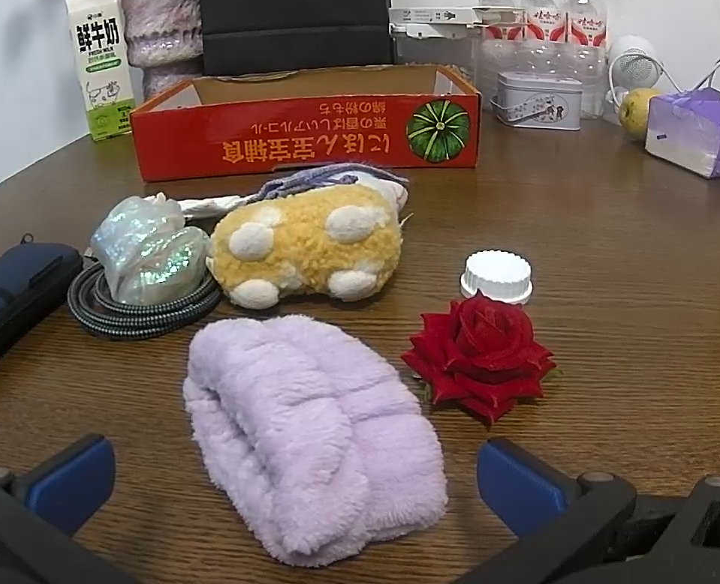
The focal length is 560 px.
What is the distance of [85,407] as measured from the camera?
0.230 m

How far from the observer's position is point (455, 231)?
38.6 cm

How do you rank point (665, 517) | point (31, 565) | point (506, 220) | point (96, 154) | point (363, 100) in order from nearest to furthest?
point (31, 565)
point (665, 517)
point (506, 220)
point (363, 100)
point (96, 154)

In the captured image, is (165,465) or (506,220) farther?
(506,220)

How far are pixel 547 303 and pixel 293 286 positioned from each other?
14.1 cm

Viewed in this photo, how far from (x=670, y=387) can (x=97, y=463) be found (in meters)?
0.242

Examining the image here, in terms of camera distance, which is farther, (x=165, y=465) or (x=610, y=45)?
(x=610, y=45)

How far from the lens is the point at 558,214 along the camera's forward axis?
1.357 ft

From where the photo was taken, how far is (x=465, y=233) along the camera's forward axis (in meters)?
0.382

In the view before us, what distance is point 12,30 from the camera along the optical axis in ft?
2.623

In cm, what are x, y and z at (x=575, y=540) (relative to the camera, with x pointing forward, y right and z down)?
(7.0, 3.2, 3.5)

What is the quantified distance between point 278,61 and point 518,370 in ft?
1.979

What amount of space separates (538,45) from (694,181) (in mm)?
309

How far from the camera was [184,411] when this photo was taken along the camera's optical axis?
0.230 metres

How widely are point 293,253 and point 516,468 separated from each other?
0.190m

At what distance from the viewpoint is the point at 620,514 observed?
0.077 meters

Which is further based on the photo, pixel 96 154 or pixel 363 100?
pixel 96 154

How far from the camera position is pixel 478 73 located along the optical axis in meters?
0.706

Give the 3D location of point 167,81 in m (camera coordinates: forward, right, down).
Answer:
(0.722, -0.267, -0.304)

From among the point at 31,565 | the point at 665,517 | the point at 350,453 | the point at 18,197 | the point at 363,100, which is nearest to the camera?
the point at 31,565

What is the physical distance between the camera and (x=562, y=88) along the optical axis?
0.638m

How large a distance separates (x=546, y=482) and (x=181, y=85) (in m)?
0.651

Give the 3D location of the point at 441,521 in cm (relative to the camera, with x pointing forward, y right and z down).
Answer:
(17.9, 2.9, 7.8)
